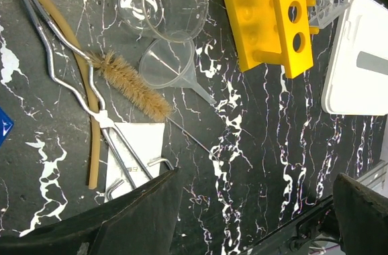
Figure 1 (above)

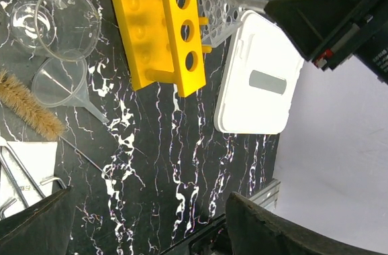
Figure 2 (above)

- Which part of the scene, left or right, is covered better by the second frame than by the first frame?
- right
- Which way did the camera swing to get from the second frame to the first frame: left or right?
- left
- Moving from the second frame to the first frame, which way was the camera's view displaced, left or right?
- left
